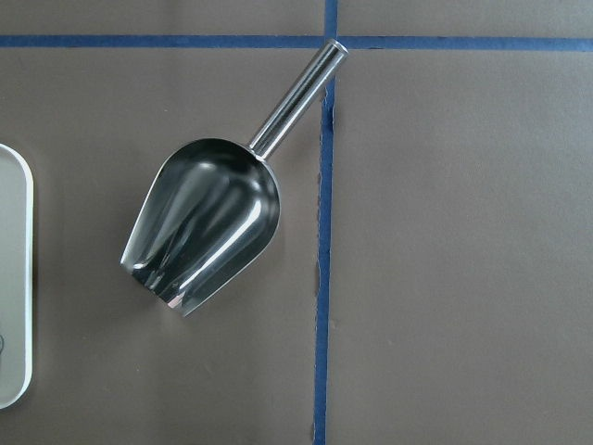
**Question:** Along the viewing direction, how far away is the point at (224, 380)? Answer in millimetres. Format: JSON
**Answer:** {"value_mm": 374}

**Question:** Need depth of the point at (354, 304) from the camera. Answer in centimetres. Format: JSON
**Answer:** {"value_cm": 36.7}

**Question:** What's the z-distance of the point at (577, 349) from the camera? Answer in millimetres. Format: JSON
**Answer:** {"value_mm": 363}

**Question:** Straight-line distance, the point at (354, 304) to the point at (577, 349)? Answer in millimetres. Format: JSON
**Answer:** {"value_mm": 194}

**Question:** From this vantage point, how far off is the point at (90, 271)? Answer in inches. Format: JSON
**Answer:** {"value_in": 14.7}

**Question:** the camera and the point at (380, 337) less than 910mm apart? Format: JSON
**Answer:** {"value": true}

